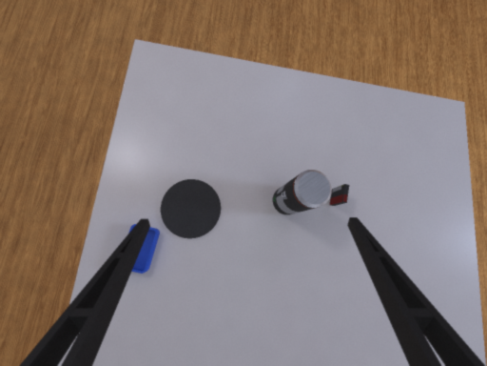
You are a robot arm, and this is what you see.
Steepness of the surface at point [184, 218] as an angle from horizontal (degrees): 0
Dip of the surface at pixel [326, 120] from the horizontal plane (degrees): 0
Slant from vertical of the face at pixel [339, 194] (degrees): 1
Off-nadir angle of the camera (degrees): 14
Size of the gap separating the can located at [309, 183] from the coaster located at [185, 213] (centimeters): 9.5
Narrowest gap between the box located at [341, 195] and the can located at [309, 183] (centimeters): 5.8
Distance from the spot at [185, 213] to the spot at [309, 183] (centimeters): 22.1
